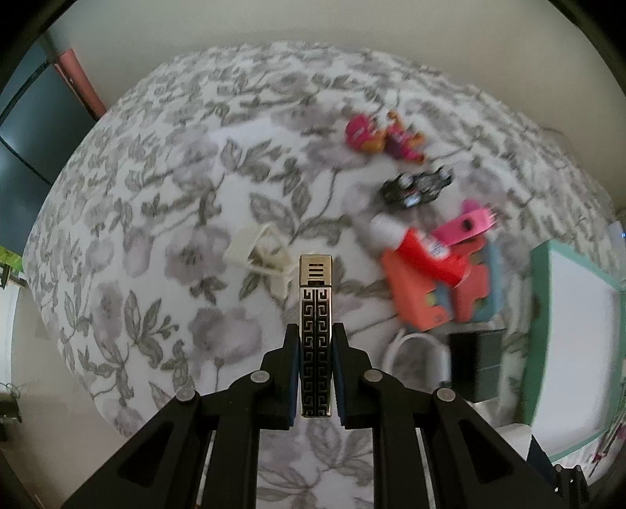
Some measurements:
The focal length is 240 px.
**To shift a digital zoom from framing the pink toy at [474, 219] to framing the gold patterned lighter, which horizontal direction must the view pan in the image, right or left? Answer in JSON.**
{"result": "left"}

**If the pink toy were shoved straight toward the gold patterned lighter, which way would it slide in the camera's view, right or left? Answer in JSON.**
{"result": "left"}

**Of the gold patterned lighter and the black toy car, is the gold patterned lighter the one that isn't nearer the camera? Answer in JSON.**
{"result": "no"}

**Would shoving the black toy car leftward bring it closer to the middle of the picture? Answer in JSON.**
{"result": "yes"}

